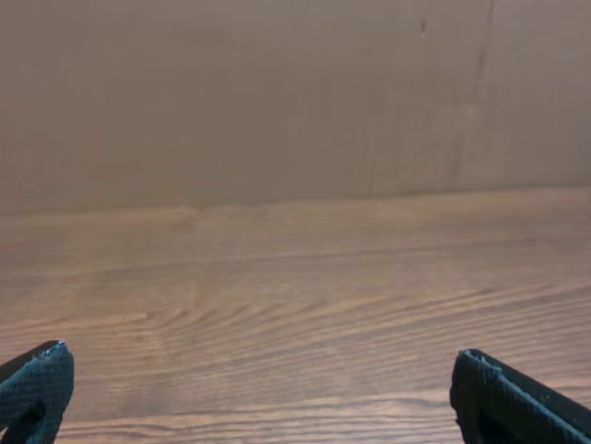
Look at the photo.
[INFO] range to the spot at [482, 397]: 3.4 in.
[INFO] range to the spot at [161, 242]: 20.4 in.
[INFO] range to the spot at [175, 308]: 15.9 in.
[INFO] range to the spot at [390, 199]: 25.8 in.
